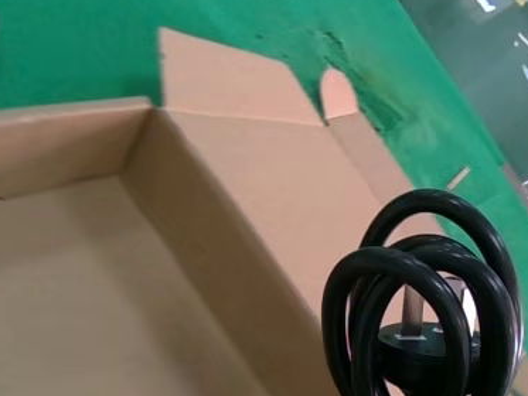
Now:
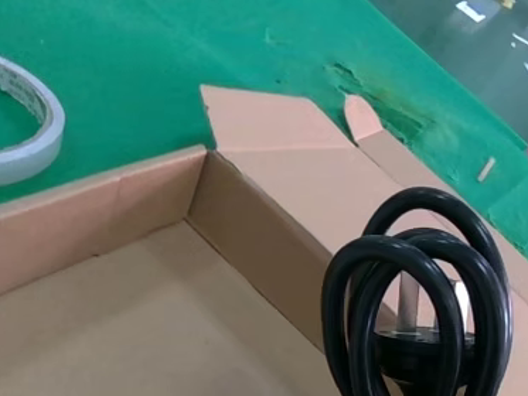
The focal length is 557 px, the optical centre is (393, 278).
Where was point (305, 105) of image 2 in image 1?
[279, 70]
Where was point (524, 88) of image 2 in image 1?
[516, 88]
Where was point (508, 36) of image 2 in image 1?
[513, 33]
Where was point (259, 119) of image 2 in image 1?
[224, 79]
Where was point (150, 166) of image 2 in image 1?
[79, 111]
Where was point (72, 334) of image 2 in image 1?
out of view
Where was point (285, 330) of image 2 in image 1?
[202, 319]
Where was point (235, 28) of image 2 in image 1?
out of view
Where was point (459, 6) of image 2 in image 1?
out of view
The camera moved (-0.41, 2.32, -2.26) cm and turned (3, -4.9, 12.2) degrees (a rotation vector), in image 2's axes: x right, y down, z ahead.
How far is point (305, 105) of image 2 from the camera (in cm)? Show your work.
Match in image 1: (279, 70)
Lens distortion: small
With the camera's turn undone = (279, 70) rotated by (-3, 4.9, -12.2) degrees = (292, 128)
Parallax in y = 128 - 105 = 23 px
Pixels from centre = 128 - 278 = -150 px
Depth = (focal length * move down - pixels from centre * move ahead) / parallax = (557 * 2.32 - (-150) * (-2.26)) / 23 = (1292.24 - 339) / 23 = 953.24 / 23 = 41.4 cm
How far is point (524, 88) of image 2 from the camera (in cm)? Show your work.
Match in image 1: (516, 88)
Lens distortion: small
With the camera's turn undone = (516, 88) rotated by (-3, 4.9, -12.2) degrees = (524, 90)
Parallax in y = 90 - 88 = 2 px, too small to triangulate
Depth by eye ~ 293.5 cm
